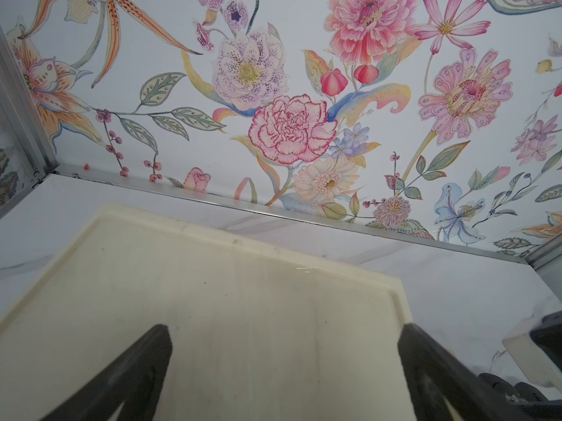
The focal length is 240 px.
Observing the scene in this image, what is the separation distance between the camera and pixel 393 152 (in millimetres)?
461

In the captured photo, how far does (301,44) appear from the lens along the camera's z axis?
0.344 meters

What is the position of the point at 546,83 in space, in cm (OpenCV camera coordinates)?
(44.0, -19.8, 37.6)

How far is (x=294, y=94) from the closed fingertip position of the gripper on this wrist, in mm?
374

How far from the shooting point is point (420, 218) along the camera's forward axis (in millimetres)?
577

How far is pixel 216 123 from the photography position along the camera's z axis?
421 mm

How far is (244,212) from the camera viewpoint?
1.570 feet

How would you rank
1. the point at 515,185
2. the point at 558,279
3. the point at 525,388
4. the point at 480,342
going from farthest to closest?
1. the point at 558,279
2. the point at 515,185
3. the point at 480,342
4. the point at 525,388

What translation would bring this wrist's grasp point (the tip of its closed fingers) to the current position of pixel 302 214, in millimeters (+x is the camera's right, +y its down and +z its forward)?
(48, -41, 447)

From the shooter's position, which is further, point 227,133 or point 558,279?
point 558,279

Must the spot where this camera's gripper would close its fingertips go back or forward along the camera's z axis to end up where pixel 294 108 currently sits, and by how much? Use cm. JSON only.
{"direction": "forward", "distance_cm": 30.9}

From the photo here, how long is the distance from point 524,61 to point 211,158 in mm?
544

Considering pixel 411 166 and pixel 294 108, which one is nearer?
pixel 294 108

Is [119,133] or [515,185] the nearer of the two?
[119,133]

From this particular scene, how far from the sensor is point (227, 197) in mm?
523

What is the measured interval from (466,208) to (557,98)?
24.5 centimetres

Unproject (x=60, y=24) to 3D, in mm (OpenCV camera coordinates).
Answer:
(-305, -241, 329)

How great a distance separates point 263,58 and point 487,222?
646 millimetres

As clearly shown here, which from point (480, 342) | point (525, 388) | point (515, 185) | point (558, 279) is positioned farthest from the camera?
point (558, 279)

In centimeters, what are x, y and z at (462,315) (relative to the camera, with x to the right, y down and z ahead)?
(34.4, 18.5, 44.1)

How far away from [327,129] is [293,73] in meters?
0.109

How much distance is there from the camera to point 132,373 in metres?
0.074

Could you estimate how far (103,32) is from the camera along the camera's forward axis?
0.335m

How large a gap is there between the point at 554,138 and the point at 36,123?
0.944 metres

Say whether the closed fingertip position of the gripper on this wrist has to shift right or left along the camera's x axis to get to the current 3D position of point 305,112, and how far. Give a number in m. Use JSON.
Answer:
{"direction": "right", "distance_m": 0.040}

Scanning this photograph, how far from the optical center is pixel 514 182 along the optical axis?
509 millimetres

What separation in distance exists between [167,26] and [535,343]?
0.483m
